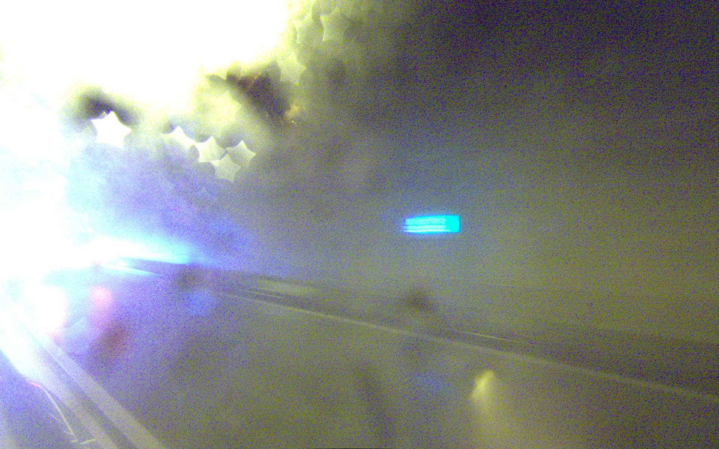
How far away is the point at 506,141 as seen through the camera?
19.4ft

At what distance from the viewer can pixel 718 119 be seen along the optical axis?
4.35 metres

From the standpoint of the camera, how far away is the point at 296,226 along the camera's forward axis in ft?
31.1

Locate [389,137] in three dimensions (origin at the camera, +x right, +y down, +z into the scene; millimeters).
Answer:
(699, -1644, 7338)

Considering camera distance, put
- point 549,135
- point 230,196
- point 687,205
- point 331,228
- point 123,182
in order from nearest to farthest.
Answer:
point 687,205 < point 549,135 < point 331,228 < point 230,196 < point 123,182

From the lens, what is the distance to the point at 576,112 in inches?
207

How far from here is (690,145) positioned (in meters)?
4.50

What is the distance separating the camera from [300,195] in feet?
30.8

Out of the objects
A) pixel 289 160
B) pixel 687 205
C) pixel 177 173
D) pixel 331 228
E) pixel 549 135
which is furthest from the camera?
pixel 177 173

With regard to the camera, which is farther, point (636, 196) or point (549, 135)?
point (549, 135)

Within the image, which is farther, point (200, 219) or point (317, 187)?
point (200, 219)

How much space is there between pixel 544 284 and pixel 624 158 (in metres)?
1.96

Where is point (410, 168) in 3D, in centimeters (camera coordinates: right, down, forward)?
(108, -103, 721)

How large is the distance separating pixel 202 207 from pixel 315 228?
583 centimetres

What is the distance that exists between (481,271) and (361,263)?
8.67 ft

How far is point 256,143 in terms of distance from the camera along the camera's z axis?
1024 cm

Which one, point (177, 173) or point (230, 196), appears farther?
point (177, 173)

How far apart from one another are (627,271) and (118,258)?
10.2 m

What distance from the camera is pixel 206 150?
1207 centimetres

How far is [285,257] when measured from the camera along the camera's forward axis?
378 inches

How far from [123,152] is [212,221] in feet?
23.5

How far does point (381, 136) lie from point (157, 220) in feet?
40.3

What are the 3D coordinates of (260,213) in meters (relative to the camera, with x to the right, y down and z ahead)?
(-2.68, -0.27, 10.65)
